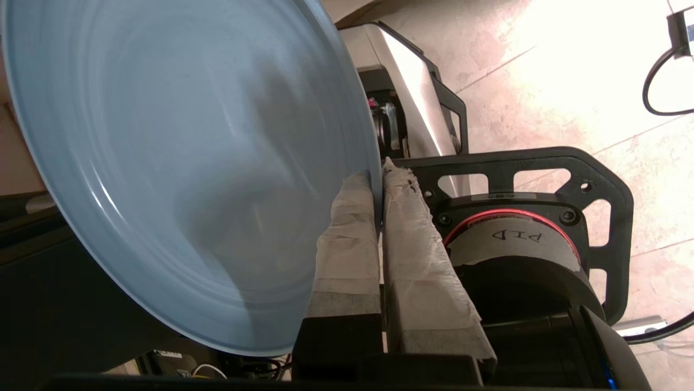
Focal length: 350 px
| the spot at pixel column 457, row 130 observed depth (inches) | 32.2 |
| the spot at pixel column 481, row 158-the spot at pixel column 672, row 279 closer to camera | spot at pixel column 481, row 158 |
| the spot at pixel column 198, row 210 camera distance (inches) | 8.3 |
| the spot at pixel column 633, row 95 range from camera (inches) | 33.9 |
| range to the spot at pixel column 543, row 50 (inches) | 35.0 |
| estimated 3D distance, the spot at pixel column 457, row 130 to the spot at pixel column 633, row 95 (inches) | 18.3 |
